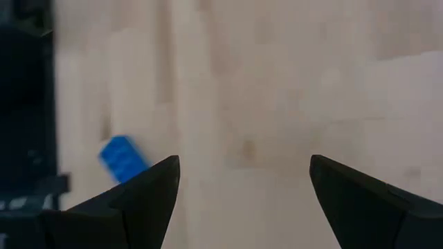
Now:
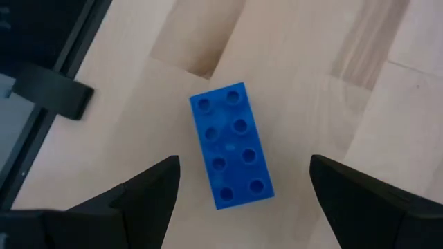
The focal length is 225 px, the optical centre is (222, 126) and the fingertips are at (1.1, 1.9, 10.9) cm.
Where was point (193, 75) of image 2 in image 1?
[103, 141]
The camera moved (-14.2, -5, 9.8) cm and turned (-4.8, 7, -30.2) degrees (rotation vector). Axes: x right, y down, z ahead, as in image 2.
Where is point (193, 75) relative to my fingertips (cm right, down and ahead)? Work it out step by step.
Same point in image 1: (103, 141)
Lens distortion: small
Corrected for the turn = (103, 141) rotated by (4.8, -7, 30.2) degrees = (80, 49)
Shift in x = 80 - 193 = -113 px
Pixels from centre = 80 - 222 = -142 px
Depth = (focal length * move right - pixels from centre * move ahead) / shift = (225 * (-14.2) - (-142) * 9.8) / (-113) = (-3195 - (-1391.6)) / (-113) = -1803.4 / (-113) = 16.0 cm
Right of the camera = (x - centre x) * depth / focal length = (193 - 222) * 16.0 / 225 = -2.1 cm
Down from the camera = (y - centre y) * depth / focal length = (75 - 126) * 16.0 / 225 = -3.6 cm
From the fingertips = (right, down, depth) - fingertips = (-2.1, -3.6, 16.0) - (1.1, 1.9, 10.9) = (-3.2, -5.5, 5.1) cm
Would the fingertips close on that exact spot? no
